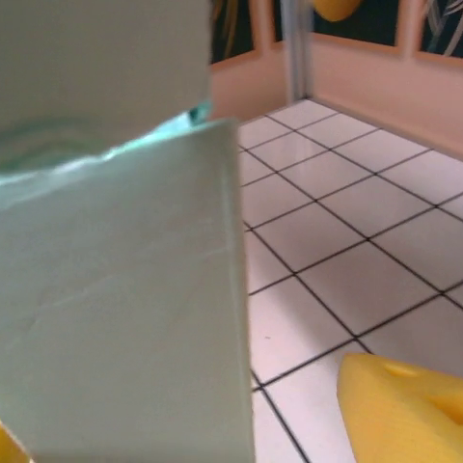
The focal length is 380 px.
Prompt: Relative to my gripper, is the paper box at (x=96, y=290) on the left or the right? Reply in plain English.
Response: Left, that's it.

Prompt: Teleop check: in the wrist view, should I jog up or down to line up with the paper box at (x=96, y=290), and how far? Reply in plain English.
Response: 1.8 inches up relative to the gripper axis.

